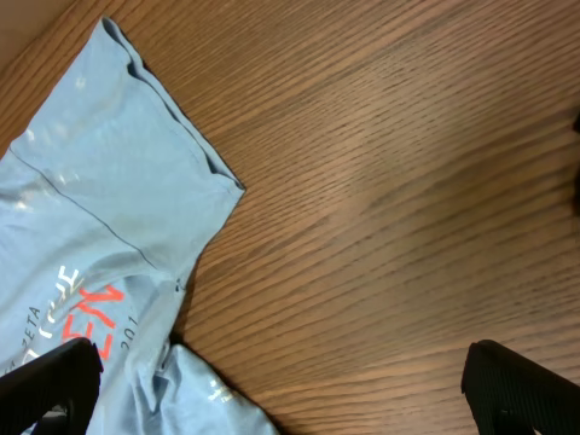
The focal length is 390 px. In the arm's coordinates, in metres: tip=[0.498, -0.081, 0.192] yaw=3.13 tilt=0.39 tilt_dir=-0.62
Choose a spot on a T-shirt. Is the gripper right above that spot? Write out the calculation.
T-shirt: at (93, 215)
Going straight down, the gripper lands at: (372, 211)
Offset right in the image ≈ -0.257 m
Offset up in the image ≈ -0.023 m
Image right, in the arm's axes = (cos(yaw), sin(yaw)) = (cos(3.13), sin(3.13)) = (-1.000, 0.012)
Image up, in the arm's axes = (-sin(yaw), cos(yaw)) = (-0.012, -1.000)
Move = offset right × image right + offset up × image up = -0.257 × (-1.000, 0.012) + (-0.023) × (-0.012, -1.000) = (0.257, 0.020) m
Goal = tip + move = (0.498, -0.081) + (0.257, 0.020) = (0.755, -0.061) m
Distance to move = √(0.257² + 0.020²) = 0.258 m
Lined up (within 0.02 m)? 0.258 ≥ 0.02, so no
